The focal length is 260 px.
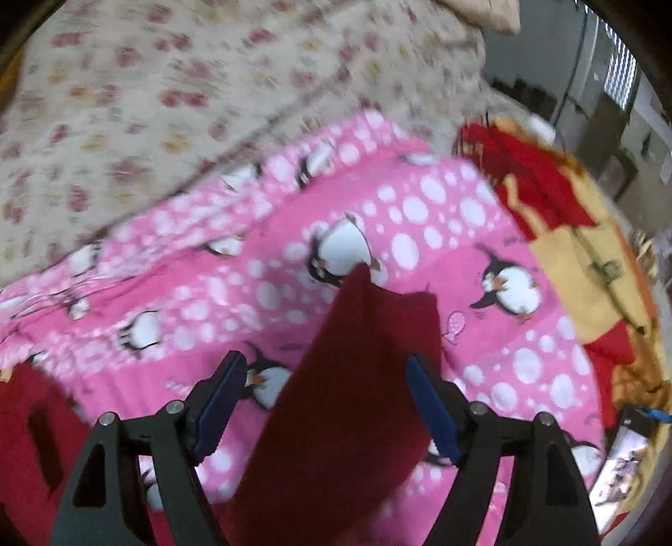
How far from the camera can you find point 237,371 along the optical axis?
100 mm

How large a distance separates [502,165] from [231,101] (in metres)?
0.261

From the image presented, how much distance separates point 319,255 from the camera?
0.603ft

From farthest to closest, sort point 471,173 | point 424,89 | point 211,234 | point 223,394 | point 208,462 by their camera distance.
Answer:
point 424,89
point 211,234
point 471,173
point 208,462
point 223,394

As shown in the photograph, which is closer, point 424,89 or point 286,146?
point 286,146

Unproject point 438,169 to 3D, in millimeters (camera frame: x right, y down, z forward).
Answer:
(89, -93, 173)

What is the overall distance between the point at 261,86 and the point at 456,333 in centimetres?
26.9

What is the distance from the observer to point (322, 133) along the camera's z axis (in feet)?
0.695

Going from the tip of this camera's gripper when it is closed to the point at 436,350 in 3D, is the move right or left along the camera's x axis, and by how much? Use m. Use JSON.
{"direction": "right", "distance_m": 0.064}

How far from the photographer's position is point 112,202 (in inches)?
6.59

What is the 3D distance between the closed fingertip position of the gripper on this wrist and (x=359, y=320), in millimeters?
27

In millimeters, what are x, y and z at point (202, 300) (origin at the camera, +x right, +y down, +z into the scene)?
(-95, 10, 186)

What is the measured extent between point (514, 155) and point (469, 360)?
211 mm

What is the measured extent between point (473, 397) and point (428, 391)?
0.077 meters

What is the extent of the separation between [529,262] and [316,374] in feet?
0.504

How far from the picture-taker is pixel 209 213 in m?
0.195

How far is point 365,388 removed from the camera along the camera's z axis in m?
0.122

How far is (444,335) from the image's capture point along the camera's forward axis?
0.149 metres

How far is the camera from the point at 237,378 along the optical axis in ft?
0.329

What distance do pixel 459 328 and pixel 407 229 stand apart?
74 mm

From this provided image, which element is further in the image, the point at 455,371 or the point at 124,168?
the point at 124,168

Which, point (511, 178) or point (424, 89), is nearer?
point (511, 178)

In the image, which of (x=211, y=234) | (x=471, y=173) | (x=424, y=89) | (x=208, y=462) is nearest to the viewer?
(x=208, y=462)

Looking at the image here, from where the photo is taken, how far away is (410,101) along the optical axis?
24.9 cm

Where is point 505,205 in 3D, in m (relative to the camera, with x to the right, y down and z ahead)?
(0.140, -0.064, 0.156)

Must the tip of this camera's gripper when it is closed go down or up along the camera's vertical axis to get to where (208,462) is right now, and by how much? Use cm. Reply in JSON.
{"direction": "down", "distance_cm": 6.5}

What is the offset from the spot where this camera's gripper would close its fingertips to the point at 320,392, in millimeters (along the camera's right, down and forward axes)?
(-3, 15, -10)
